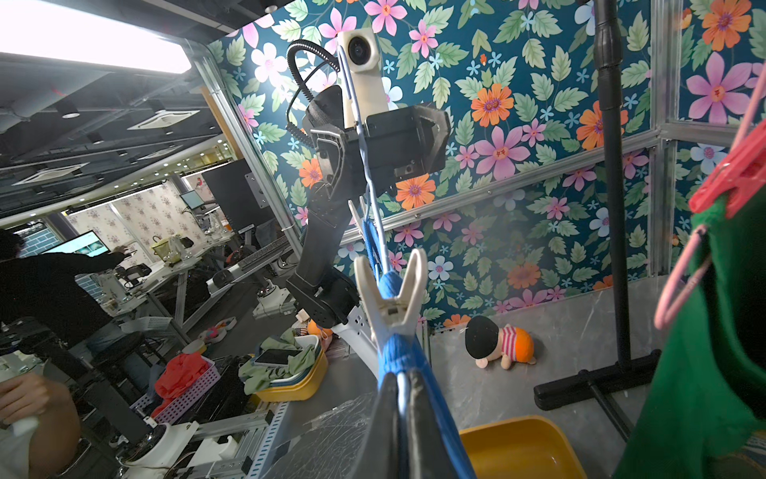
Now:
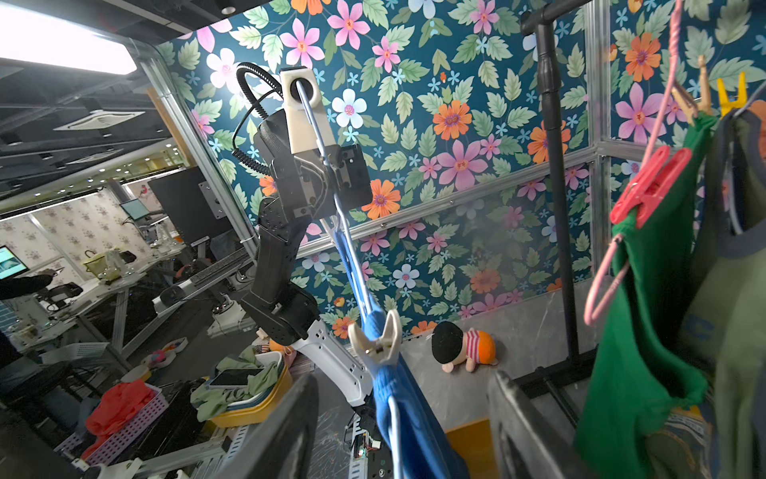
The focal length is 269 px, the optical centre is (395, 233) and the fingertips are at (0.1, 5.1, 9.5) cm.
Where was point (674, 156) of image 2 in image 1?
out of view
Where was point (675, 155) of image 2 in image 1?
out of view
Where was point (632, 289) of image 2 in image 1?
[712, 290]
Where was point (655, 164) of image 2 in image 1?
[757, 140]
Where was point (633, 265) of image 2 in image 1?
[716, 261]
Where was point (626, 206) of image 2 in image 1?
[713, 192]
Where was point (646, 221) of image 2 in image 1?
[738, 210]
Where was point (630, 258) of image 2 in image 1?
[713, 253]
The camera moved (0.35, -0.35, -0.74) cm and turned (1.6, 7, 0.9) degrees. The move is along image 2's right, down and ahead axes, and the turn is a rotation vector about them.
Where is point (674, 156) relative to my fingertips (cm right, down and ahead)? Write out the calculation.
Match in image 1: out of view, so can't triangulate
Depth ≈ 16.7 cm
Right of the camera ≈ 17.4 cm
Down from the camera ≈ -4.5 cm
From the fingertips = (right, down, depth) - fingertips = (17.4, -4.5, 16.7) - (0.1, 5.1, 9.5) = (17.3, -9.6, 7.2) cm
Between the fingers? no
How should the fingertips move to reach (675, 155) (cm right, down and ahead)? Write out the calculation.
Match in image 1: out of view, so can't triangulate
Depth ≈ 16.7 cm
Right of the camera ≈ 17.4 cm
Down from the camera ≈ -4.5 cm
From the fingertips = (right, down, depth) - fingertips = (17.4, -4.5, 16.7) - (0.1, 5.1, 9.5) = (17.3, -9.6, 7.2) cm
Between the fingers? no
